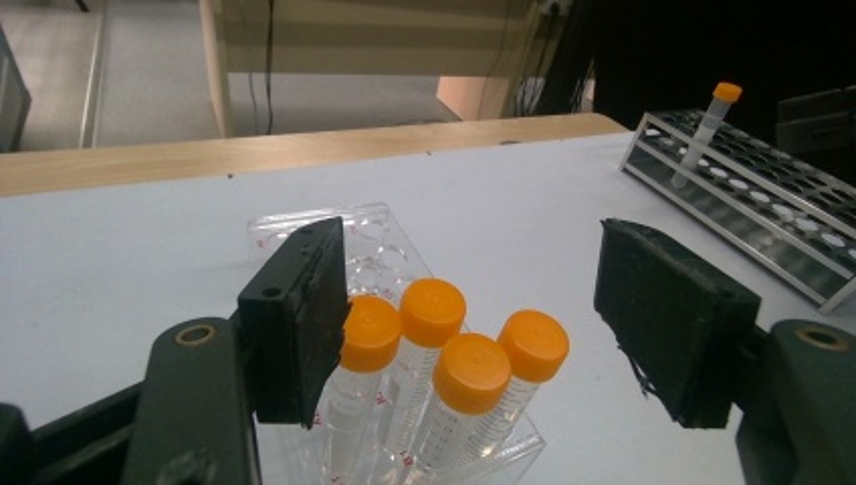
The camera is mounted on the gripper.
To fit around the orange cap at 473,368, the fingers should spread 2.0 centimeters.
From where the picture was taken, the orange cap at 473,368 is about 12.1 centimeters away.
